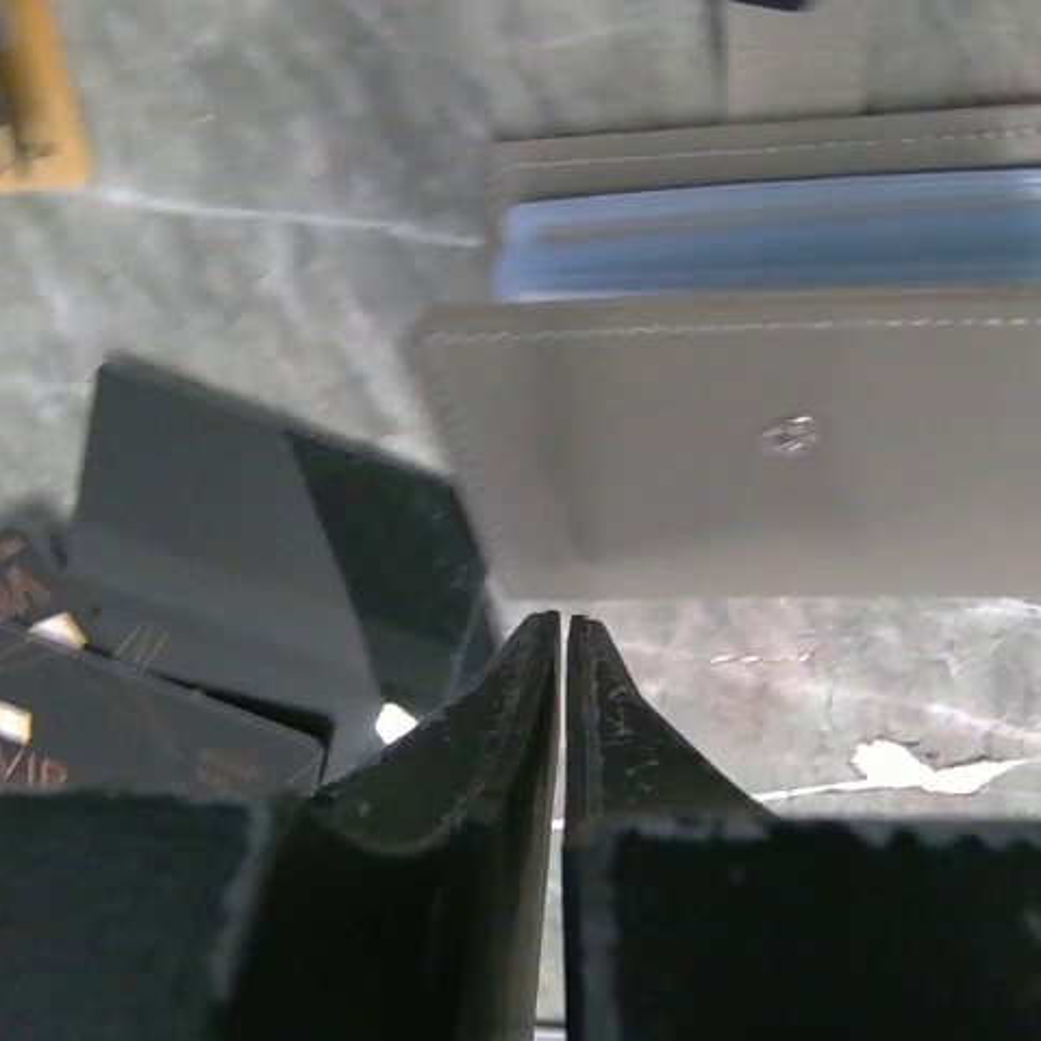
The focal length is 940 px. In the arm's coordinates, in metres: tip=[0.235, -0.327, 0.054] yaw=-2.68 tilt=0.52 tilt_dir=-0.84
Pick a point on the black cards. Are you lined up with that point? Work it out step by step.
Black cards: at (14, 676)
Where the gripper would land: (589, 577)
Gap right in the image: about -0.135 m
Gap up in the image: about -0.041 m
Image right, in the arm's axes = (cos(yaw), sin(yaw)) = (cos(-2.68), sin(-2.68)) = (-0.895, -0.445)
Image up, in the arm's axes = (-sin(yaw), cos(yaw)) = (0.445, -0.895)
Move = gap right * image right + gap up * image up = -0.135 * (-0.895, -0.445) + (-0.041) * (0.445, -0.895) = (0.103, 0.097) m
Goal = tip + move = (0.235, -0.327) + (0.103, 0.097) = (0.338, -0.230) m
Length of the move = sqrt(0.103^2 + 0.097^2) = 0.141 m
Lined up (within 0.02 m)? 0.141 >= 0.02, so no
